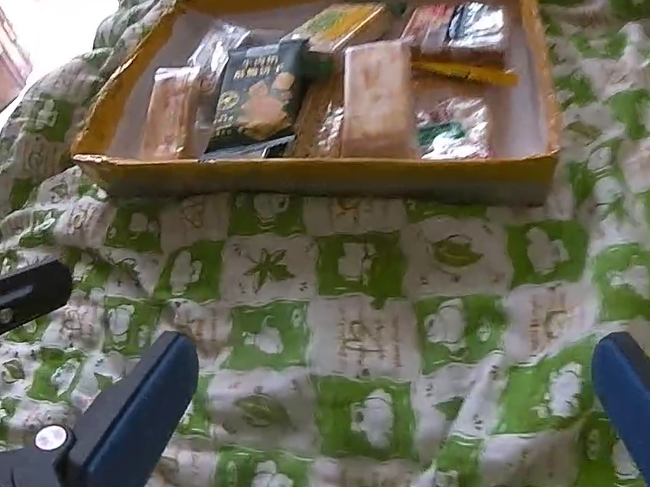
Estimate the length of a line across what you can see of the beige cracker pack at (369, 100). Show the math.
Actual size ≈ 3.8 cm
Edge pixels: (343, 100), (413, 100)
Size in the image = 413 − 343 = 70 px
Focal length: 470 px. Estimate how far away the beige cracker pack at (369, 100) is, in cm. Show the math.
Depth = focal length × actual size / size in the image = 470 × 3.8 / 70 = 25.5 cm
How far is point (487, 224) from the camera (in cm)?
22.9
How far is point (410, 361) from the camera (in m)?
0.20
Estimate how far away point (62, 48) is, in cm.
170.4
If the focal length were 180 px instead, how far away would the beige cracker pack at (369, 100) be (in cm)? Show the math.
Depth = focal length × actual size / size in the image = 180 × 3.8 / 70 = 9.8 cm
